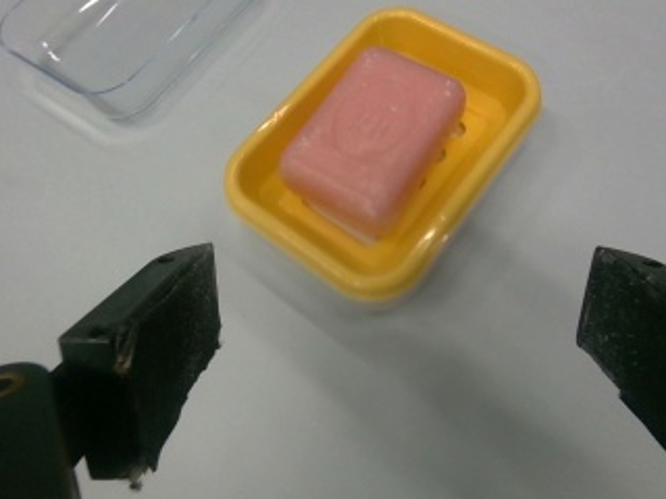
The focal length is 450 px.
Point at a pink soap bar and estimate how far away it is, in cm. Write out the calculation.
Position in the image: (361, 152)
Edges: (323, 210), (420, 65)
Apparent size = √((420 - 323)² + (210 - 65)²) = 174 px
True size ≈ 7.6 cm
Depth = focal length × true size / apparent size = 450 × 7.6 / 174 = 19.7 cm
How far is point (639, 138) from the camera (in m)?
0.220
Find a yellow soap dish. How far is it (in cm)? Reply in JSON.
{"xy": [496, 77], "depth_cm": 20.5}
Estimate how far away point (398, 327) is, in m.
0.195
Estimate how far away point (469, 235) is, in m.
0.208
